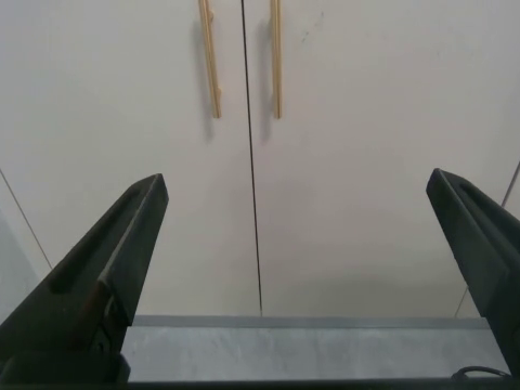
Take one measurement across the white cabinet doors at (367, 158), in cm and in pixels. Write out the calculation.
Physical span: about 39.8 cm
Endpoints: (254, 158), (519, 158)
Apparent span = 519 - 254 = 265 px
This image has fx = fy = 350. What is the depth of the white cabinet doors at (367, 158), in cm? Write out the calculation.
Depth = focal length * physical span / apparent span = 350 * 39.8 / 265 = 52.6 cm
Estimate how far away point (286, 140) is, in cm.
50.6
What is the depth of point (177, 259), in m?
0.642
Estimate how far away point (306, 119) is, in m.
0.488
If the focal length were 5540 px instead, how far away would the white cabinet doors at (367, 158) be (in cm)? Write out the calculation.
Depth = focal length * physical span / apparent span = 5540 * 39.8 / 265 = 832.0 cm
